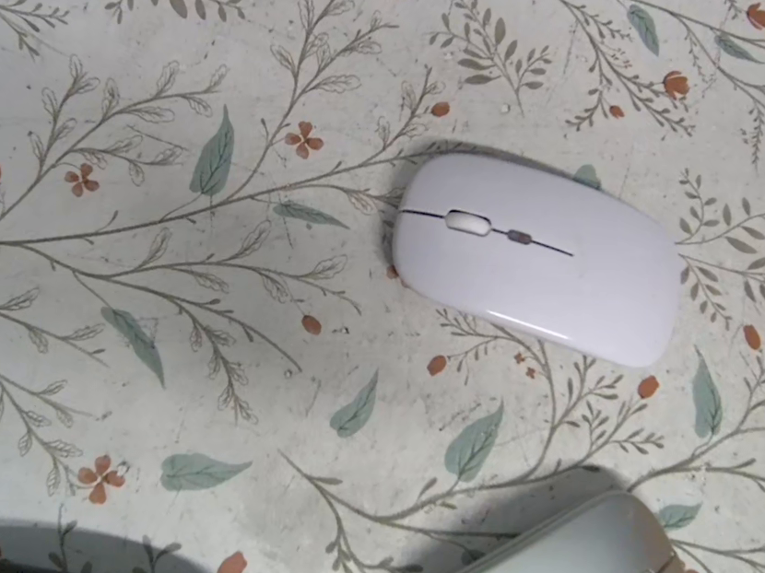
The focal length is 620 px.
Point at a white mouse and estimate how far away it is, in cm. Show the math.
Location: (516, 246)
Endpoints: (401, 207), (678, 300)
Size in the image = √((678 − 401)² + (300 − 207)²) = 292 px
Physical size ≈ 10.8 cm
Distance = focal length × physical size / size in the image = 620 × 10.8 / 292 = 22.9 cm
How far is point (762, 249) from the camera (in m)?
0.25
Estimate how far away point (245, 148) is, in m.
0.24
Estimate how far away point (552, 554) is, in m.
0.20
